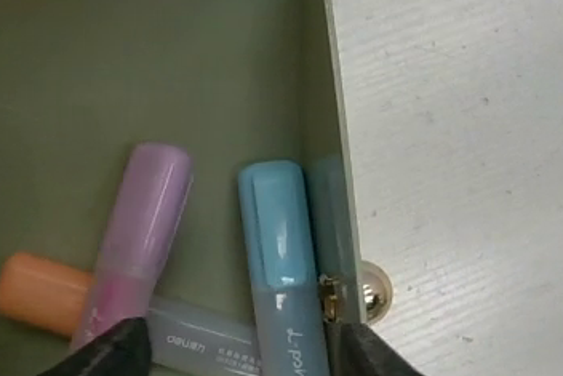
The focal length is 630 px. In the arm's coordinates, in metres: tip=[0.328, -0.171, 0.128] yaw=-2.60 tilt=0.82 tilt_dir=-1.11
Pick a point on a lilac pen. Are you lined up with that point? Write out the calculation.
Lilac pen: at (157, 175)
Where the gripper would land if lowered vertically: (234, 294)
Error right in the image ≈ -0.025 m
Error up in the image ≈ 0.042 m
Image right, in the arm's axes = (cos(yaw), sin(yaw)) = (cos(-2.60), sin(-2.60)) = (-0.857, -0.516)
Image up, in the arm's axes = (-sin(yaw), cos(yaw)) = (0.516, -0.857)
Move = error right × image right + error up × image up = -0.025 × (-0.857, -0.516) + 0.042 × (0.516, -0.857) = (0.043, -0.023) m
Goal = tip + move = (0.328, -0.171) + (0.043, -0.023) = (0.371, -0.194) m
Distance to move = √(0.043² + (-0.023)²) = 0.049 m
Lined up (within 0.02 m)? 0.049 ≥ 0.02, so no
